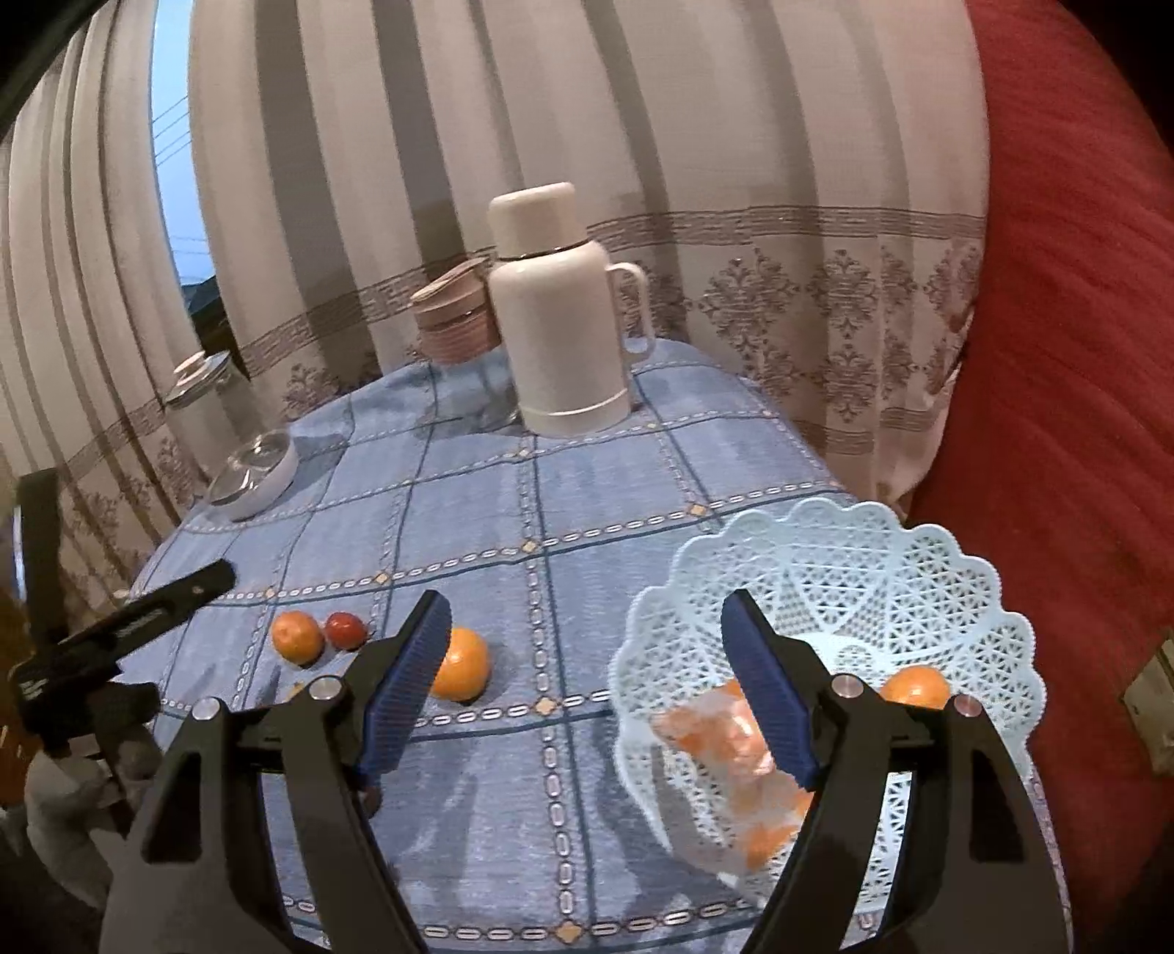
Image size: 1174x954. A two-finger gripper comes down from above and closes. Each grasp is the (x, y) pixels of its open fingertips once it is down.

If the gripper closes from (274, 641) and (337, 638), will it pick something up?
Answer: Yes

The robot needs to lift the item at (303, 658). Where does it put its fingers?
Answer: [[304, 686], [305, 607]]

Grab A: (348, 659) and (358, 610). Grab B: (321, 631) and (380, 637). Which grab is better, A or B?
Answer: A

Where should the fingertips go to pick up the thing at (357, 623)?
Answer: [[343, 658], [354, 611]]

